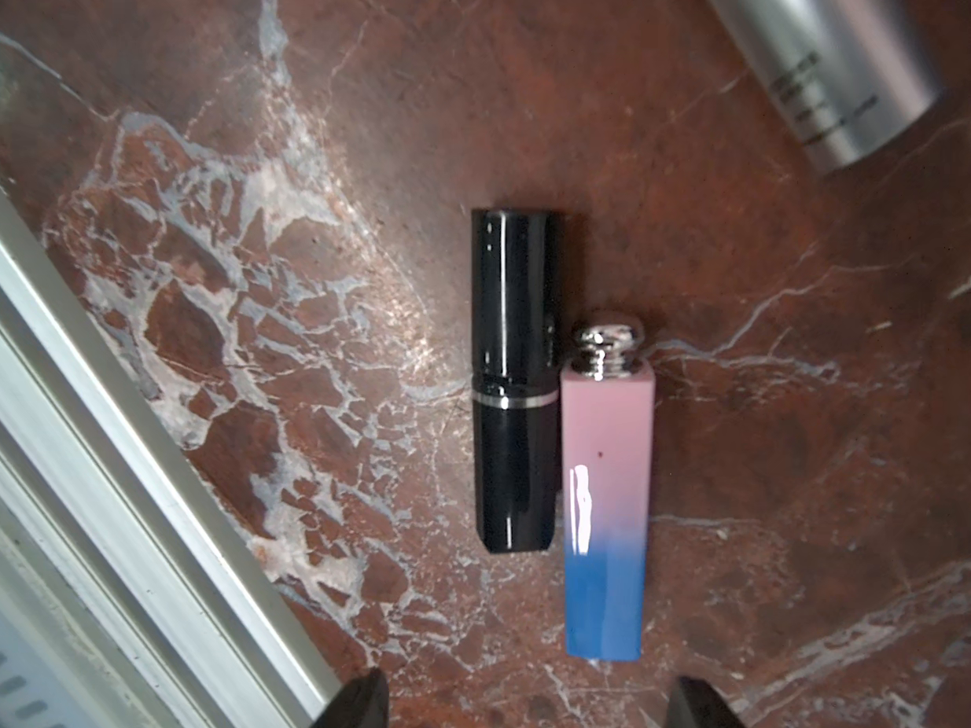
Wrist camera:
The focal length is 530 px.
Is the pink-and-blue lipstick at (607, 487) to the right or left of the gripper in the image?
Answer:
right
Would the short black lipstick at (514, 381) remain out of reach after the fingertips travel 0.027 metres straight toward it? Return a boolean.
Answer:
True
